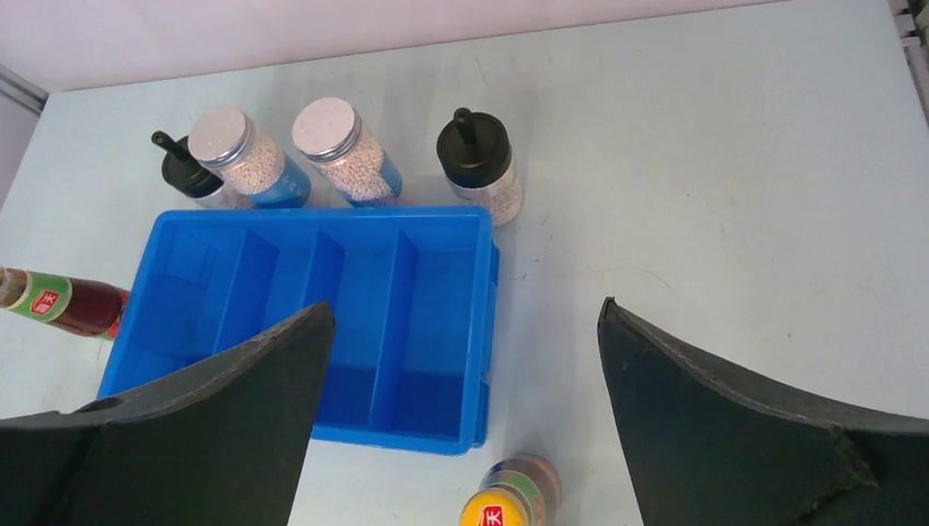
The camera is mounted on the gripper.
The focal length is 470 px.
Query: Ignoring left-right and up-down, how far ahead of the fingers along the gripper's axis is the blue tray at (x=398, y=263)? Tell me briefly.
Result: Still 0.193 m.
Query: distance camera the black lid at (x=472, y=147)
Tell me briefly.
Result: 0.390 m or so.
Query: What is the distance that the fingertips are from the bottle at (x=76, y=304)? Answer in a sentence.
Result: The fingertips are 0.441 m from the bottle at (x=76, y=304).
Query: does the gripper need to shift left to line up with the blue tray
Write 1 for yes and 0 for no.
Result: 1
Query: What left-right shift would put the TCP in line with the black lid at (x=472, y=147)? Tell me briefly.
Result: About 0.006 m to the right.
